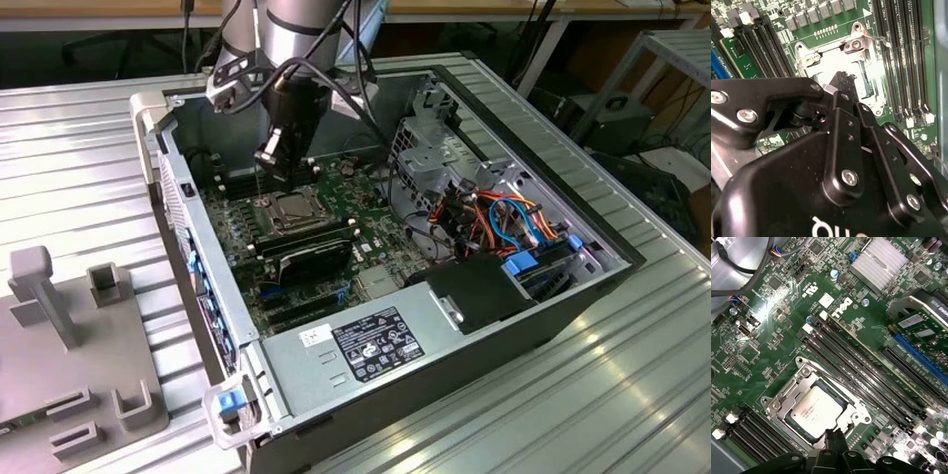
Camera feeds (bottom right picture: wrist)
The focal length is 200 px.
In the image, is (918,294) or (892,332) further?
(892,332)

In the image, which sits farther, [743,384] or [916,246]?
[916,246]

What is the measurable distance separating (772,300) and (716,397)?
11.7 centimetres

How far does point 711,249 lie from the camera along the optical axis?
0.206 meters

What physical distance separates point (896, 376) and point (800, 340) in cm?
10.2

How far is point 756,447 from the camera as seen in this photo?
0.192m

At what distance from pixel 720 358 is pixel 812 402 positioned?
0.349 feet

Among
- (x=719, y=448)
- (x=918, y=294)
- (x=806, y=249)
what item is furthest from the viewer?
(x=806, y=249)

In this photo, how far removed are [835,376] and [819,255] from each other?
13.0 centimetres

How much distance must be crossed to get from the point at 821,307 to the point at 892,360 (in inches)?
3.60

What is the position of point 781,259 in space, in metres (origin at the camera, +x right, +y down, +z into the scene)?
(-0.051, -0.102, 0.205)

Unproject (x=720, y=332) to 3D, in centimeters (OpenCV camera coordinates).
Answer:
(-11.4, -2.4, 19.7)

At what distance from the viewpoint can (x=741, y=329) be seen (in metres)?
0.188

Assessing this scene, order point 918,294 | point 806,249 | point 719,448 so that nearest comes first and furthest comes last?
point 918,294 → point 719,448 → point 806,249

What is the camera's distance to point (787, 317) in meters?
0.204

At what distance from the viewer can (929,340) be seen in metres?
0.167

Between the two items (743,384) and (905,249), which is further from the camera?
(905,249)

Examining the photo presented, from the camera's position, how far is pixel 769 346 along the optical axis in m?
0.201

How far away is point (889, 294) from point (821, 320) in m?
0.079

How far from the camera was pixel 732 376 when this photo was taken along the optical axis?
7.73 inches

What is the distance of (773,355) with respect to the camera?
0.660 feet

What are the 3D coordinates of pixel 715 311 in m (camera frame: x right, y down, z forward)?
(-0.127, -0.049, 0.210)

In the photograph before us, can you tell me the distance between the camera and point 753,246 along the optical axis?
21.6 cm
